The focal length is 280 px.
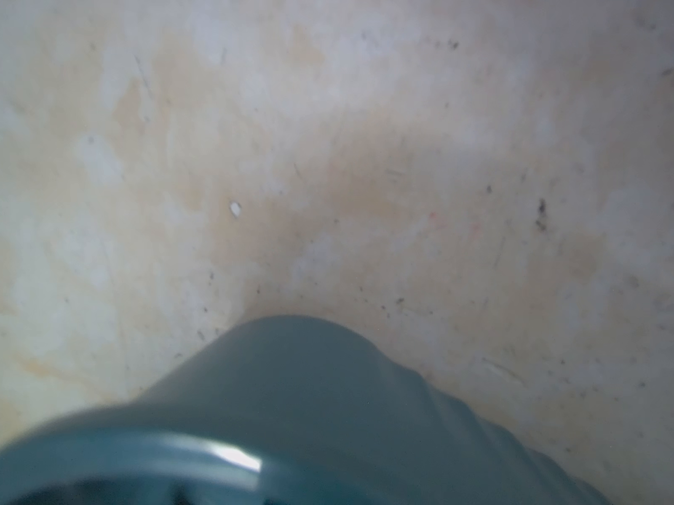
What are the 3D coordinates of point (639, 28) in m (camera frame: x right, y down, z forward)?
(0.072, -0.050, 0.073)

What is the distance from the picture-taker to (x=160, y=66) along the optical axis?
0.083 m

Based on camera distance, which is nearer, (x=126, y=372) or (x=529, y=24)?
(x=529, y=24)

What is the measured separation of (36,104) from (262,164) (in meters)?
0.078

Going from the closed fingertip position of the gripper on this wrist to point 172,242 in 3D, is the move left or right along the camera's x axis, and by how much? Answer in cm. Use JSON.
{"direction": "left", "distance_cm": 5.6}

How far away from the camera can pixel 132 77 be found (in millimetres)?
84

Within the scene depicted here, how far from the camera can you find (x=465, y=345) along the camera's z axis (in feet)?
0.300

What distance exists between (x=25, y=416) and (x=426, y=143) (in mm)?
190

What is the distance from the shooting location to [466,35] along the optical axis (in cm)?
7.6

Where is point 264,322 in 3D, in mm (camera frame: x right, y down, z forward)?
(-24, 22, 92)

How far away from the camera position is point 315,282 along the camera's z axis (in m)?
0.092

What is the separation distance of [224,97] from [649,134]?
0.114 metres

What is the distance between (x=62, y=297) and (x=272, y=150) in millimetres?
97

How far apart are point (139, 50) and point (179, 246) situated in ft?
0.183

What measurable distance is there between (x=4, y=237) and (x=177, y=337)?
7.4 cm

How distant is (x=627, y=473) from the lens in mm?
95

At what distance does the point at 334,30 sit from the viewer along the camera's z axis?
0.256ft

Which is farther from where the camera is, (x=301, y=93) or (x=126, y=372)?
(x=126, y=372)

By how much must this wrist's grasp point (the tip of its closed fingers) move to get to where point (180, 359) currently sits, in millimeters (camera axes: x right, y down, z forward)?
(-58, -17, 8)

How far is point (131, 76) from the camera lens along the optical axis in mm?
84

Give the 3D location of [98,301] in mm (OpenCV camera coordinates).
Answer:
(-89, 17, 100)

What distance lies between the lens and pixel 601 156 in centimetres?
7.9

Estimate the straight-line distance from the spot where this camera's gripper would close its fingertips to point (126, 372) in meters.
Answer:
0.084

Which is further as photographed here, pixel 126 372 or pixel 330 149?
pixel 126 372
